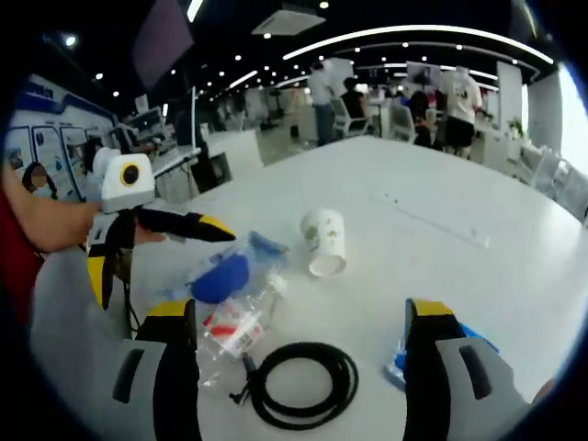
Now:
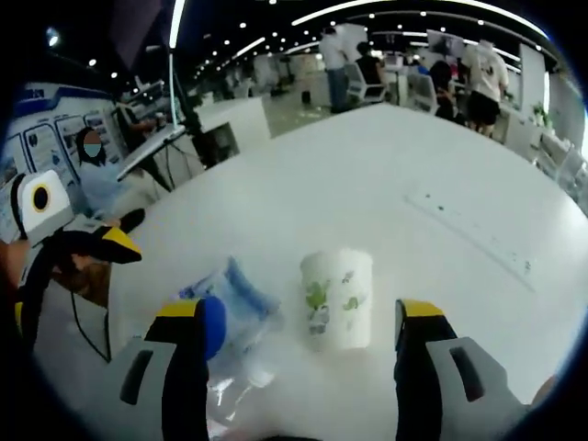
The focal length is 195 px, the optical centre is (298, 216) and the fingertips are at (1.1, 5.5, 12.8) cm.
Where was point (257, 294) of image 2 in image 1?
[274, 244]
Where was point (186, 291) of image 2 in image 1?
[215, 256]
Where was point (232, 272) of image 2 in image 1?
[255, 238]
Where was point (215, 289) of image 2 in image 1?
[241, 250]
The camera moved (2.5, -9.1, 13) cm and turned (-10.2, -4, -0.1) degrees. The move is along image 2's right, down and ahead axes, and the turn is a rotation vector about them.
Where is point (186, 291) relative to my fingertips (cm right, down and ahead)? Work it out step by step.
Match in image 1: (215, 256)
Lens distortion: too large to triangulate
Estimated depth ~ 22.3 cm
Right of the camera ~ -15.5 cm
Down from the camera ~ 10.4 cm
Offset = (right, down, depth) - fingertips = (-15.5, 10.4, 22.3) - (1.1, 5.5, 12.8) = (-16.6, 4.9, 9.5) cm
Between the fingers? no
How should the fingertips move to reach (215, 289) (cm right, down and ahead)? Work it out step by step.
Match in image 1: (241, 250)
Lens distortion: too large to triangulate
Estimated depth ~ 21.4 cm
Right of the camera ~ -10.3 cm
Down from the camera ~ 9.1 cm
Offset = (right, down, depth) - fingertips = (-10.3, 9.1, 21.4) - (1.1, 5.5, 12.8) = (-11.4, 3.6, 8.6) cm
Between the fingers? no
